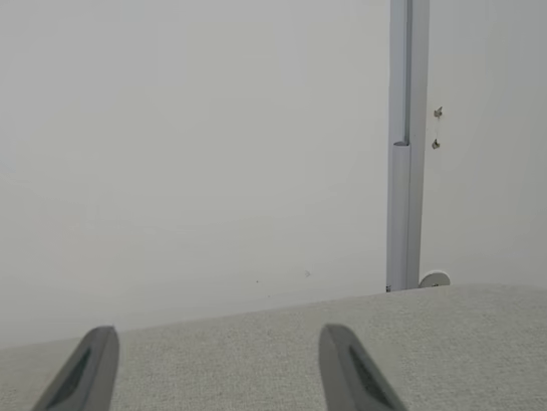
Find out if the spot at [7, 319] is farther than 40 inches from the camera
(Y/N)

N

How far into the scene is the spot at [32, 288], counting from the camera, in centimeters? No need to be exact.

around 57 centimeters

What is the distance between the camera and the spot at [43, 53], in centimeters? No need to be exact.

around 50 centimeters

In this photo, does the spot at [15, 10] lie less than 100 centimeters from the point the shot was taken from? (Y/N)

Y

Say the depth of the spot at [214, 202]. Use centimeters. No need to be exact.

around 58 centimeters

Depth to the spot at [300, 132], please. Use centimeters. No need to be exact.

around 58 centimeters

